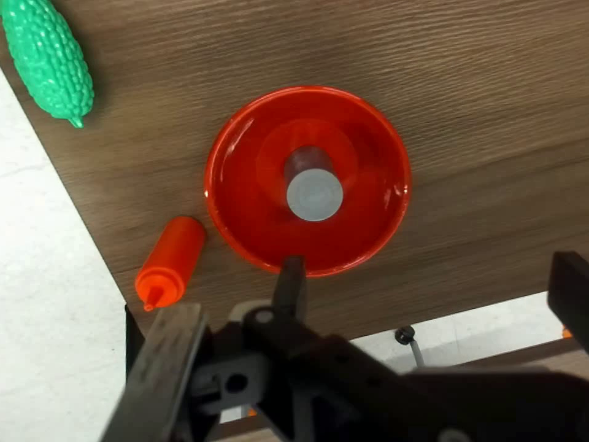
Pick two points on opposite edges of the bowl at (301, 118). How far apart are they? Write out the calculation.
Real size ≈ 15.4 cm
Opposite edges: (206, 167), (409, 193)
Apparent size = √((409 - 206)² + (193 - 167)²) = 205 px
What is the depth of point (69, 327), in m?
1.283
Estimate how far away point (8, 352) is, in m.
1.294
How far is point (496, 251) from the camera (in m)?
0.460
